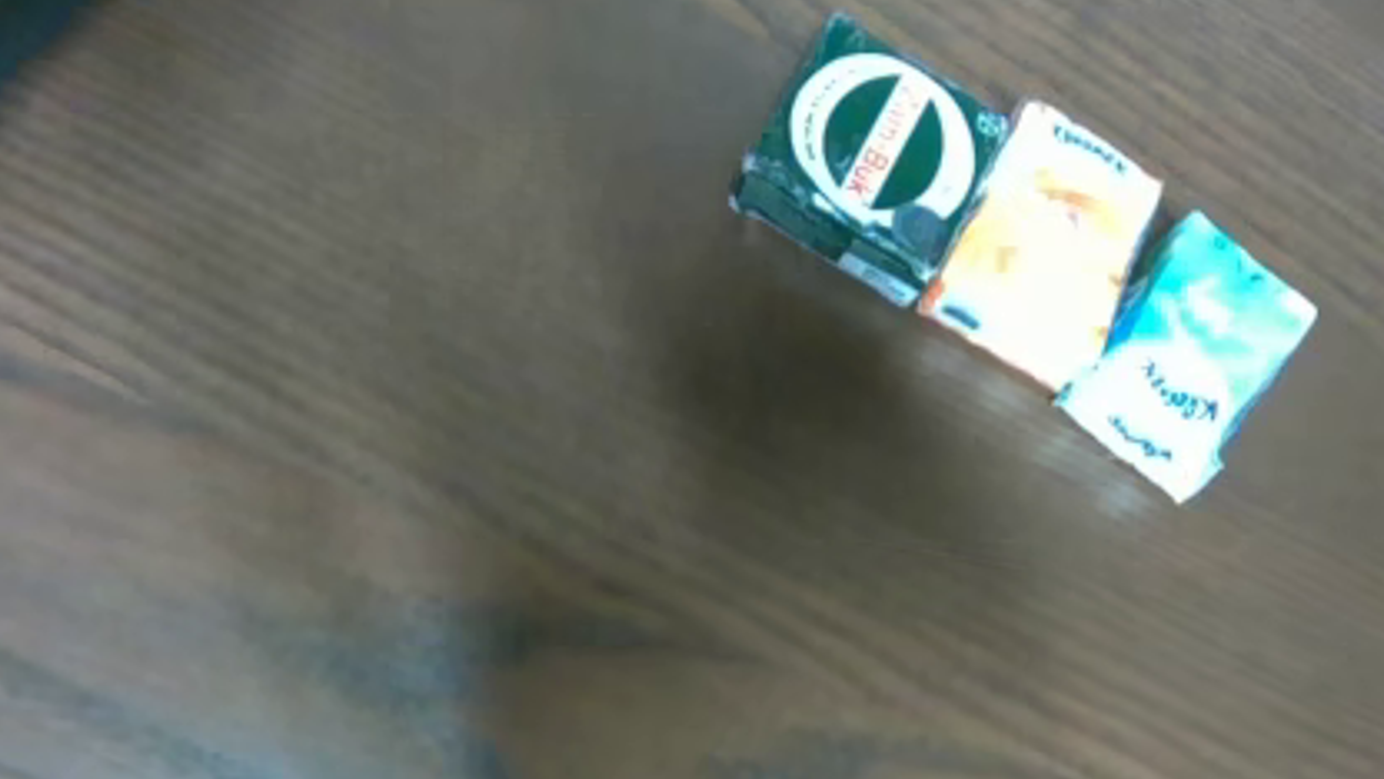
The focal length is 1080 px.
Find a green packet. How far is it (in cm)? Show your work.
Location: (869, 154)
Opposite edges: (779, 105), (963, 213)
Size in the image = √((963 - 779)² + (213 - 105)²) = 213 px
Actual size ≈ 6.0 cm
Depth = focal length × actual size / size in the image = 1080 × 6.0 / 213 = 30.4 cm
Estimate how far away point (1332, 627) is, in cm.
34.5
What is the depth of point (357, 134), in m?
0.290
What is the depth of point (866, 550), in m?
0.304
